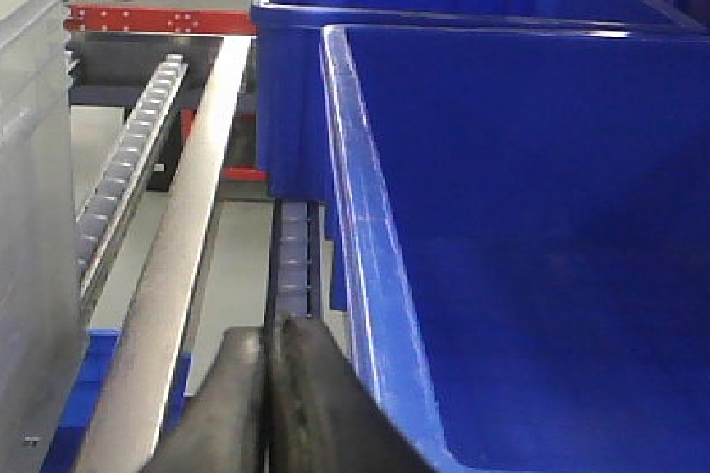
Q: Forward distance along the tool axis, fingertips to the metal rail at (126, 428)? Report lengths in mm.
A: 218mm
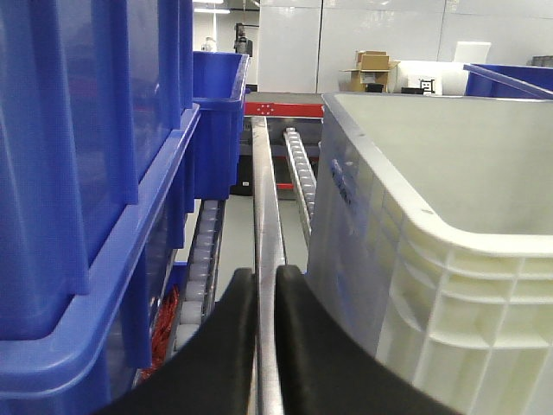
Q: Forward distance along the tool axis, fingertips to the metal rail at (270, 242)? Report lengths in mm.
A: 350mm
